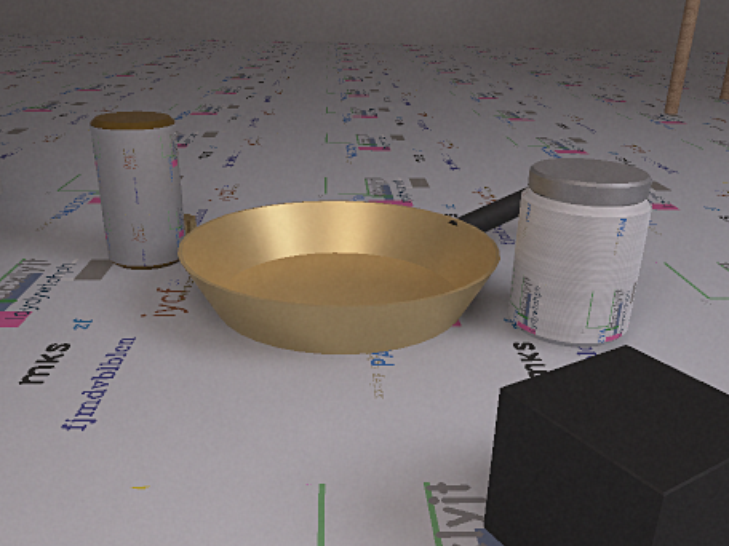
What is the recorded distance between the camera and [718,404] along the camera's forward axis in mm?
268

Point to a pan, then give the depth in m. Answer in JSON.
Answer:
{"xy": [344, 272], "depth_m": 0.585}

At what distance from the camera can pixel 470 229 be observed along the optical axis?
1.884ft

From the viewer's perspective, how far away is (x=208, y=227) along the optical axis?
565mm

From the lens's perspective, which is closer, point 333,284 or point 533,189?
point 533,189

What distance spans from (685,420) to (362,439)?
0.549ft

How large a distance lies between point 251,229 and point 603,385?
0.386 meters

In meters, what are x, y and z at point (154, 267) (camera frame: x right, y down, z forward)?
(-0.178, -0.004, 0.589)

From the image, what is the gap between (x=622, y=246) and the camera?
444 millimetres

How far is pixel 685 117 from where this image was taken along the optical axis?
148.3cm

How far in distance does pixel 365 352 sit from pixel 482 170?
1.889 ft

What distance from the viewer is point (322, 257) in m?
0.616

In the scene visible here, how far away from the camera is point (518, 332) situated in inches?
19.40

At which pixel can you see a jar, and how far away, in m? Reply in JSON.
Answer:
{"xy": [579, 249], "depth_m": 0.443}

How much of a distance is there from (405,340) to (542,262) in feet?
0.344

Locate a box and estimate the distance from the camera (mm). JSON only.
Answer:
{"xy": [630, 487], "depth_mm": 228}

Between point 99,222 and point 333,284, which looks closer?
point 333,284

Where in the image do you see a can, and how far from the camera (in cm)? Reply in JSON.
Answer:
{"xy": [139, 187], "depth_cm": 56.1}

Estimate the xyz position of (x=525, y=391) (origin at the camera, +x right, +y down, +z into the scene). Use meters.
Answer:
(0.064, 0.048, 0.274)

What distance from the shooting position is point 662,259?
0.645m
